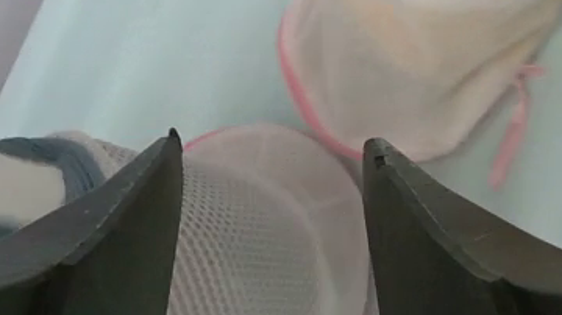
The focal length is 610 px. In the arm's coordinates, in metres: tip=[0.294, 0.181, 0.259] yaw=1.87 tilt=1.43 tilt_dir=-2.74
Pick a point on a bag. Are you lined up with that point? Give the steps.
Bag: pixel (426, 5)
Going straight down, the gripper lands at: (556, 293)
Error right in the image ≈ -0.014 m
Error up in the image ≈ 0.142 m
Image right, in the arm's axes = (cos(yaw), sin(yaw)) = (cos(1.87), sin(1.87)) = (-0.295, 0.956)
Image up, in the arm's axes = (-sin(yaw), cos(yaw)) = (-0.956, -0.295)
Move = error right × image right + error up × image up = -0.014 × (-0.295, 0.956) + 0.142 × (-0.956, -0.295) = (-0.132, -0.055) m
Target = tip + move = (0.294, 0.181) + (-0.132, -0.055) = (0.162, 0.126) m
Length of the move = √((-0.132)² + (-0.055)²) = 0.143 m
Lined up (within 0.02 m)? 0.143 ≥ 0.02, so no
